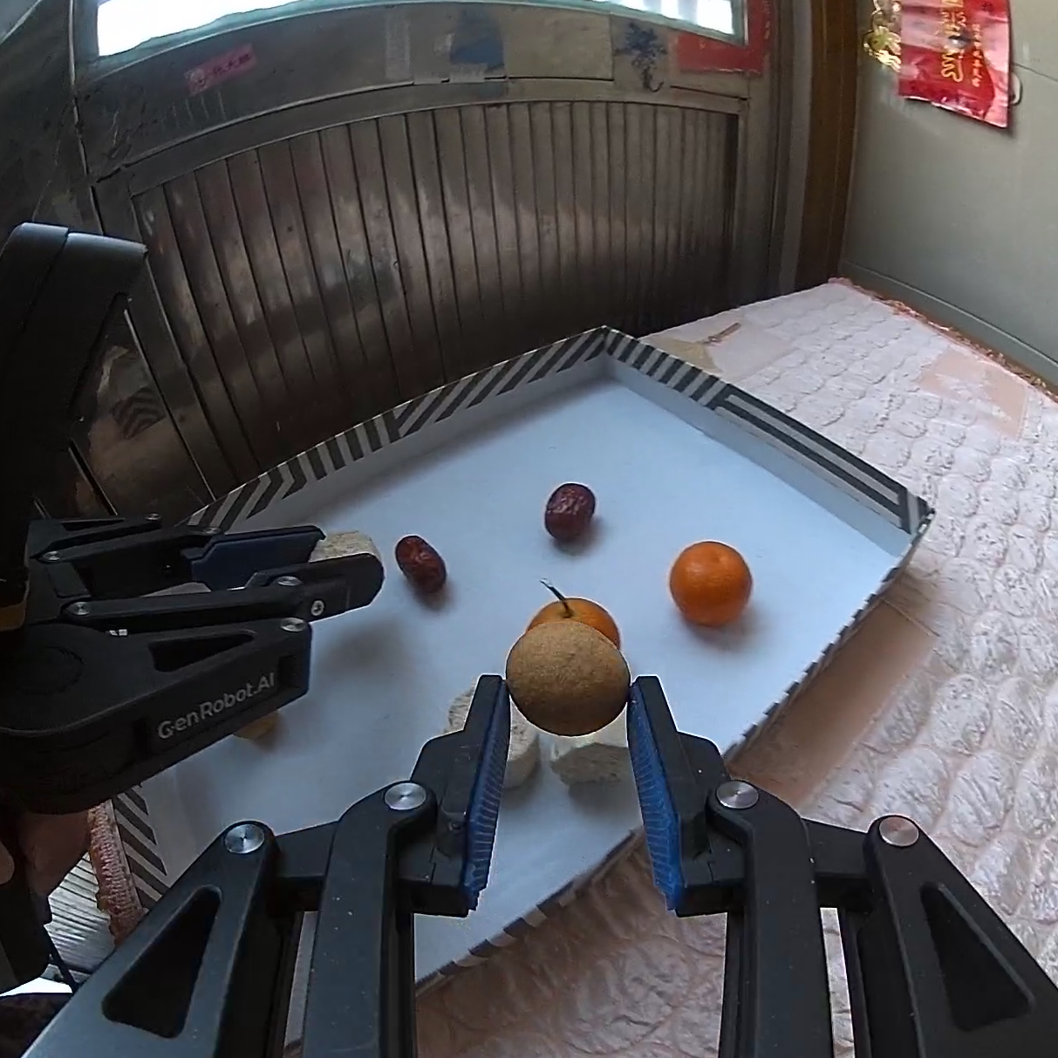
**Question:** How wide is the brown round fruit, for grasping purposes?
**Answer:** 1.1 in.

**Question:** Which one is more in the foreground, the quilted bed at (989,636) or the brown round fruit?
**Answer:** The brown round fruit.

